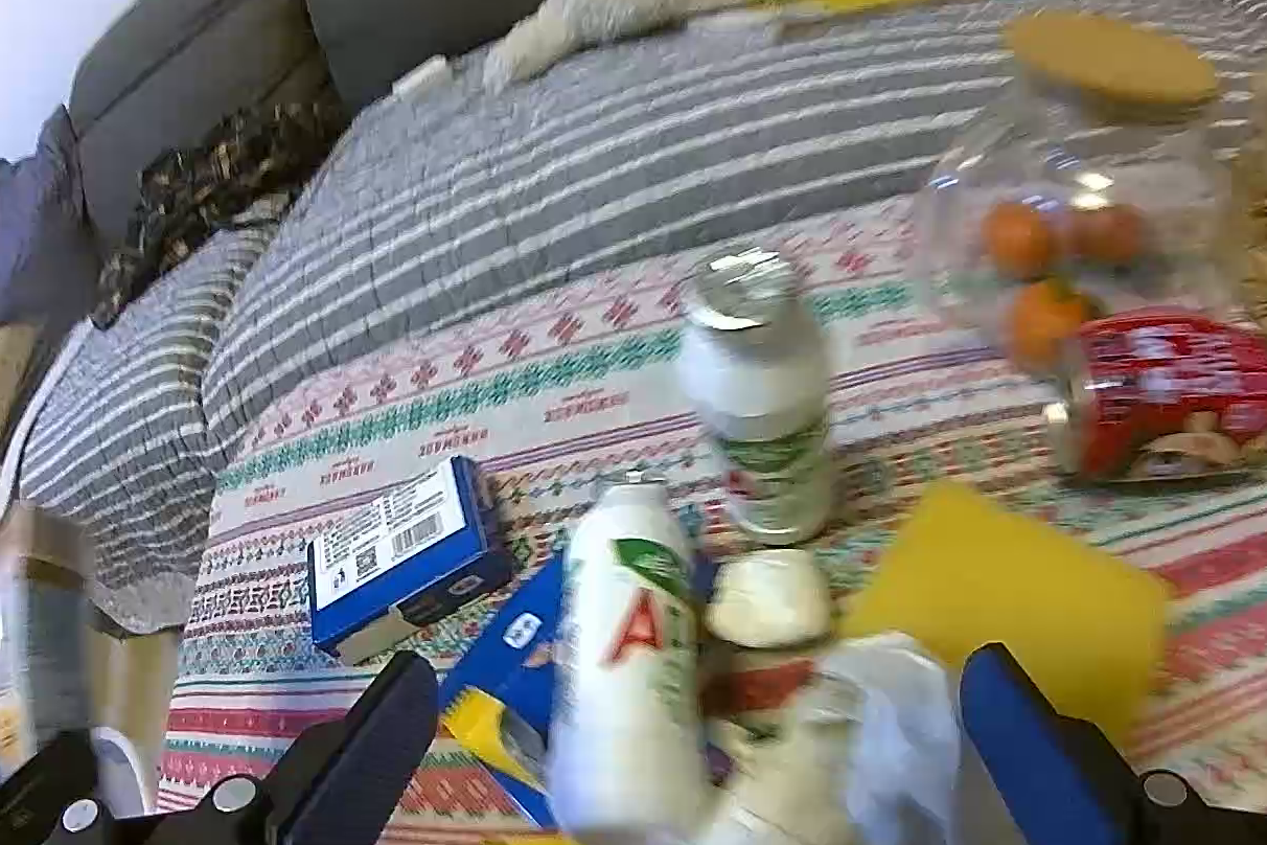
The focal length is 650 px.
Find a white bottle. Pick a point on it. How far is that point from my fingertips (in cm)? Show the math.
Where the fingertips would meet: at (704, 656), depth: about 12.9 cm
White bottle: at (628, 770), depth: about 13.3 cm
Forward = object depth - fingertip depth = 13.3 - 12.9 = 0.4 cm
Right of the fingertips: about -1.7 cm
Down from the fingertips: about 2.8 cm
Total distance = sqrt(forward^2 + right^2 + down^2) = sqrt(0.4^2 + (-1.7)^2 + 2.8^2) = 3.3 cm
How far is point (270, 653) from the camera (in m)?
0.258
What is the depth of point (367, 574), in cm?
23.8
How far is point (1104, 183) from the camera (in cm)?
17.1
